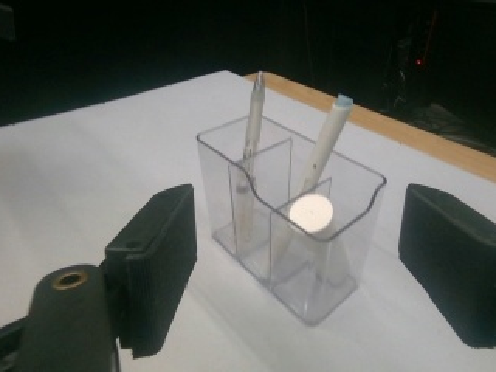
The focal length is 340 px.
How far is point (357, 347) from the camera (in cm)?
22.4
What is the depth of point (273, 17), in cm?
130.3
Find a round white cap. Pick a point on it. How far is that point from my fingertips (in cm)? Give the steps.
Where the fingertips would meet: at (289, 205), depth: about 11.2 cm
Round white cap: at (310, 214), depth: about 20.2 cm
Ahead = object depth - fingertip depth = 20.2 - 11.2 = 9.0 cm
Right of the fingertips: about 2.0 cm
Down from the fingertips: about 1.1 cm
Distance = sqrt(ahead^2 + right^2 + down^2) = sqrt(9.0^2 + 2.0^2 + 1.1^2) = 9.3 cm
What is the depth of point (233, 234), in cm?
26.8
